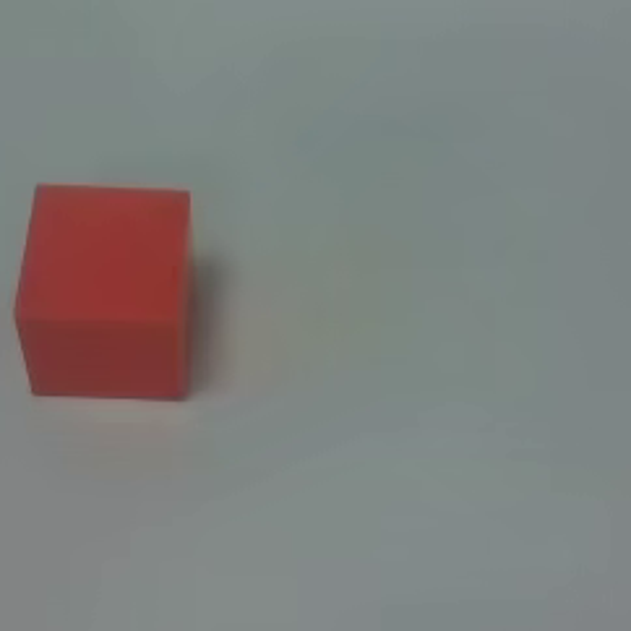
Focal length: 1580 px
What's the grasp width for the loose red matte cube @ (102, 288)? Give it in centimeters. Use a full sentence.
Measured across, the loose red matte cube @ (102, 288) comes to 4.3 centimeters.

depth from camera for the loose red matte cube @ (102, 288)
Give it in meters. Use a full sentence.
Seen from the camera, the loose red matte cube @ (102, 288) lies at a depth of 0.385 meters.

